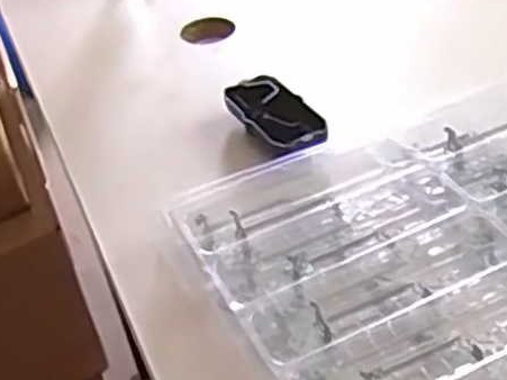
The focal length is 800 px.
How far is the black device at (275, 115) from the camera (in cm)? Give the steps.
Opposite edges: (237, 83), (314, 146)
True size ≈ 8.4 cm
Size in pixels = √((314 - 237)² + (146 - 83)²) = 99 px
Distance from the camera = focal length · true size / size in pixels = 800 · 8.4 / 99 = 67.9 cm
